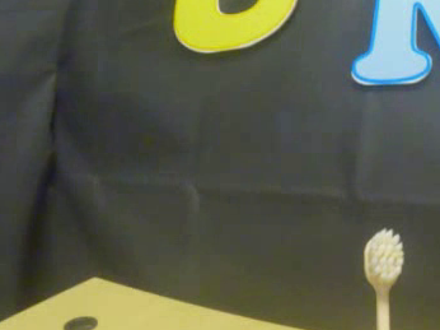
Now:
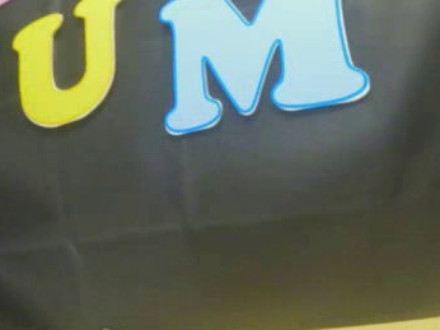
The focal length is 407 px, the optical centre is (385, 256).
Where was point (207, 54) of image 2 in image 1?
[422, 1]
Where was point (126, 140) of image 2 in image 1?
[296, 81]
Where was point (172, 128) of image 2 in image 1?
[360, 75]
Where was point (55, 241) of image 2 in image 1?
[174, 179]
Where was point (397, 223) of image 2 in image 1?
out of view
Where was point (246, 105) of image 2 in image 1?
out of view
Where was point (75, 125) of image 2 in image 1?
[235, 54]
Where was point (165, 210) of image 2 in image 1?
[329, 171]
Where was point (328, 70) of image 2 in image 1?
out of view
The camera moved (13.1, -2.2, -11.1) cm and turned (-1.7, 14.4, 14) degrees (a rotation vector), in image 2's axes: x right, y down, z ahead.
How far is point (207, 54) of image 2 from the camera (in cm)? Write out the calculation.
Match in image 1: (422, 1)
Lens distortion: too large to triangulate
Estimated depth: about 53.8 cm
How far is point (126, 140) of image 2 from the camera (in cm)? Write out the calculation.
Match in image 1: (296, 81)
Lens distortion: too large to triangulate
Estimated depth: about 58.4 cm
